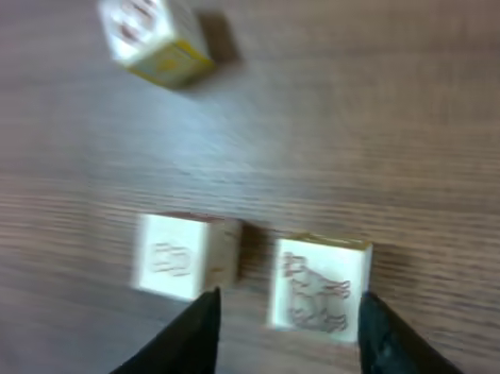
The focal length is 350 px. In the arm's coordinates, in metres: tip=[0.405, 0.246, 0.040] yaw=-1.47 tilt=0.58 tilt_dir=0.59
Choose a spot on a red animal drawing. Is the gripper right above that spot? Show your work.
Red animal drawing: pixel (317, 294)
Going straight down, the gripper lands at: (306, 291)
Offset right in the picture ~ 0.004 m
Offset up in the picture ~ 0.000 m
Picture right, in the arm's axes = (cos(yaw), sin(yaw)) = (cos(-1.47), sin(-1.47)) = (0.101, -0.995)
Picture up, in the arm's axes = (-sin(yaw), cos(yaw)) = (0.995, 0.101)
Move = offset right * picture right + offset up * picture up = 0.004 * (0.101, -0.995) + 0.000 * (0.995, 0.101) = (0.000, -0.004) m
Goal = tip + move = (0.405, 0.246) + (0.000, -0.004) = (0.405, 0.242) m
Length of the move = sqrt(0.000**2 + (-0.004)**2) = 0.004 m
Lined up (within 0.02 m)? 0.004 < 0.02, so yes
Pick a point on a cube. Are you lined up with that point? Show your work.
Cube: pixel (321, 264)
Going straight down, the gripper lands at: (306, 291)
Offset right in the picture ~ 0.005 m
Offset up in the picture ~ 0.010 m
Picture right, in the arm's axes = (cos(yaw), sin(yaw)) = (cos(-1.47), sin(-1.47)) = (0.101, -0.995)
Picture up, in the arm's axes = (-sin(yaw), cos(yaw)) = (0.995, 0.101)
Move = offset right * picture right + offset up * picture up = 0.005 * (0.101, -0.995) + 0.010 * (0.995, 0.101) = (0.010, -0.004) m
Goal = tip + move = (0.405, 0.246) + (0.010, -0.004) = (0.415, 0.242) m
Length of the move = sqrt(0.010**2 + (-0.004)**2) = 0.011 m
Lined up (within 0.02 m)? 0.011 < 0.02, so yes
